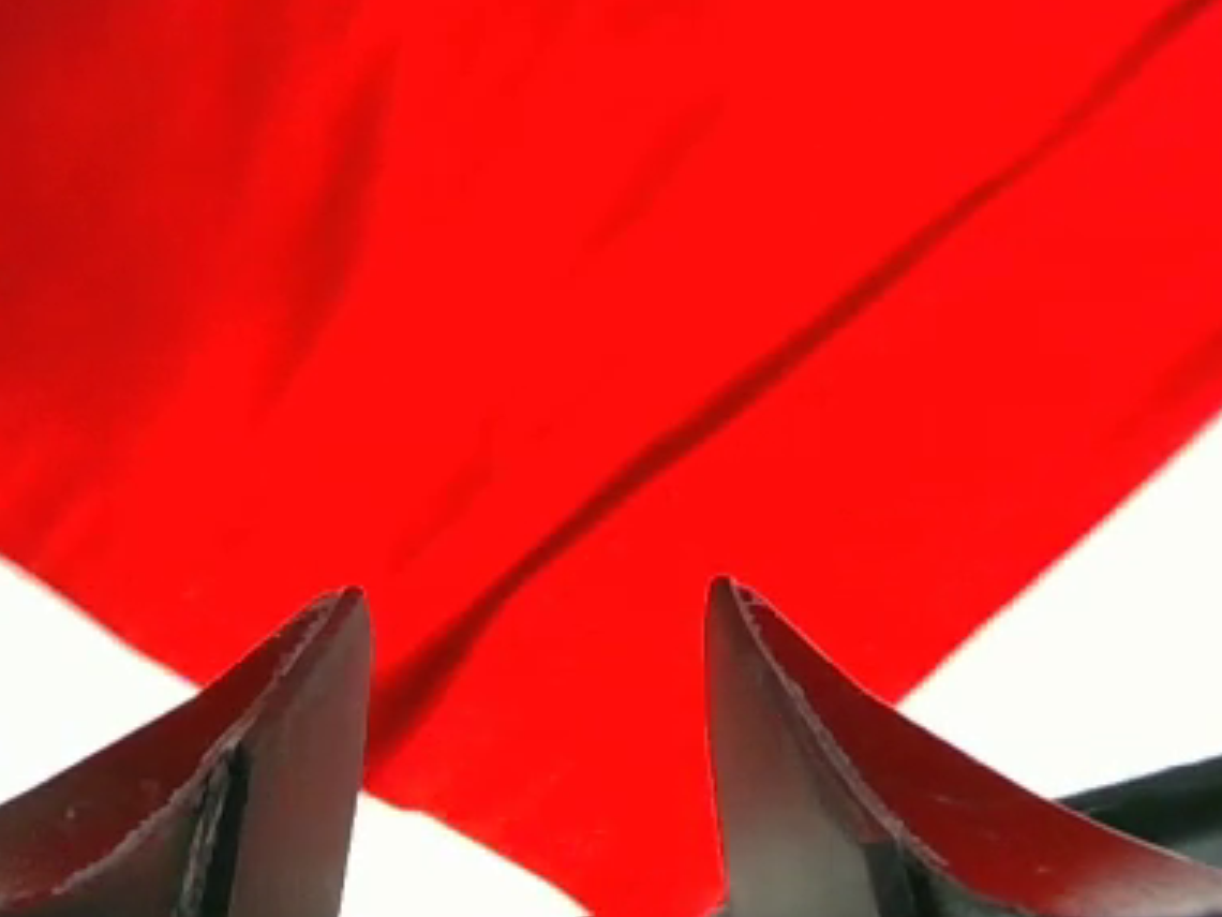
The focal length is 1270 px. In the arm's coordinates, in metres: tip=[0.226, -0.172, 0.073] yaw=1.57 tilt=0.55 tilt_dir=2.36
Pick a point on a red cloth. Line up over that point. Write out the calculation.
Red cloth: at (561, 168)
Spot straight below the gripper: (373, 403)
Offset right in the picture ~ 0.032 m
Offset up in the picture ~ 0.035 m
Picture right, in the arm's axes = (cos(yaw), sin(yaw)) = (cos(1.57), sin(1.57)) = (0.001, 1.000)
Picture up, in the arm's axes = (-sin(yaw), cos(yaw)) = (-1.000, 0.001)
Move = offset right * picture right + offset up * picture up = 0.032 * (0.001, 1.000) + 0.035 * (-1.000, 0.001) = (-0.035, 0.032) m
Target = tip + move = (0.226, -0.172) + (-0.035, 0.032) = (0.191, -0.140) m
Length of the move = sqrt((-0.035)**2 + 0.032**2) = 0.047 m
Lined up before moving (within 0.02 m)? 0.047 >= 0.02, so no
